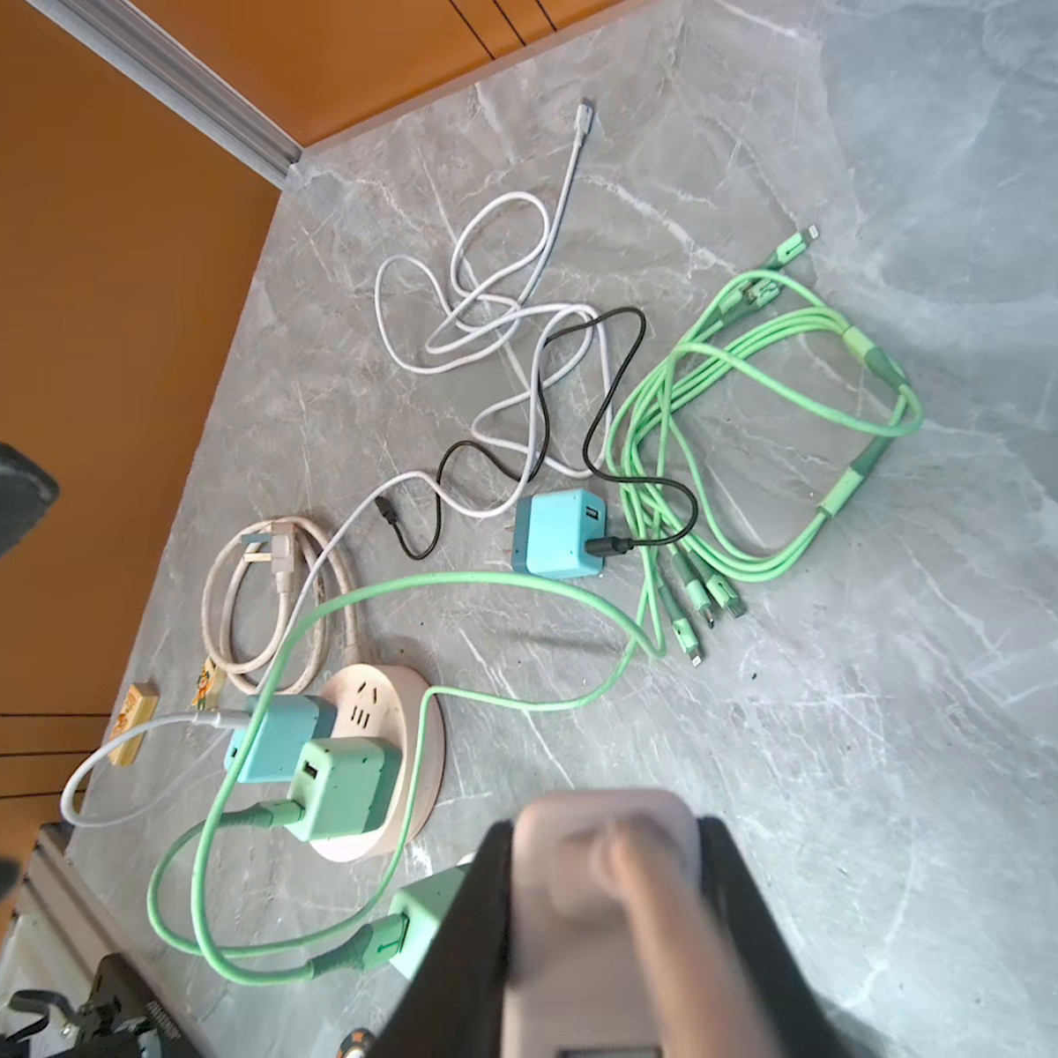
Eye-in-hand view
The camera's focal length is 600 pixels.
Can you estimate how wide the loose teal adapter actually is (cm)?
It measures about 4.9cm.
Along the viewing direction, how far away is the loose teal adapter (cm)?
The depth is 30.5cm.
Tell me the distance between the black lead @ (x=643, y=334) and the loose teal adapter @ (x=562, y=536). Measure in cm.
Straight line: 11.4cm.
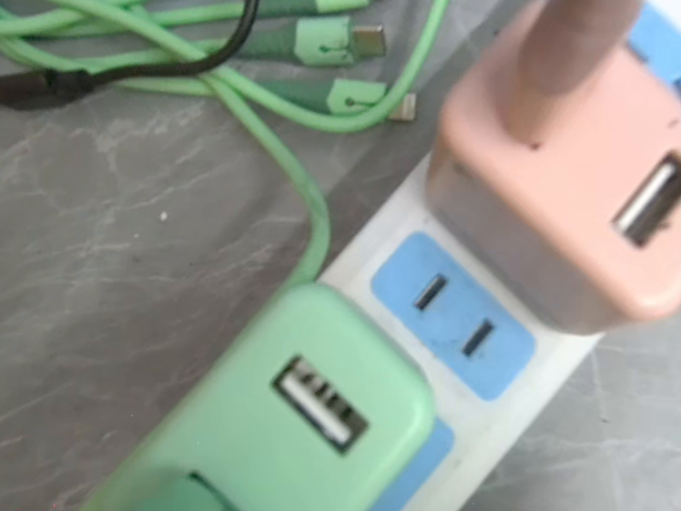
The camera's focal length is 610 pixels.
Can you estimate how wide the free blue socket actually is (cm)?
It measures about 1.7cm.
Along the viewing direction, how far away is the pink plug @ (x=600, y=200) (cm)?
The depth is 7.9cm.
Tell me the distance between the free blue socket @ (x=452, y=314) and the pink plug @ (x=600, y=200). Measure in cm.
Straight line: 5.3cm.
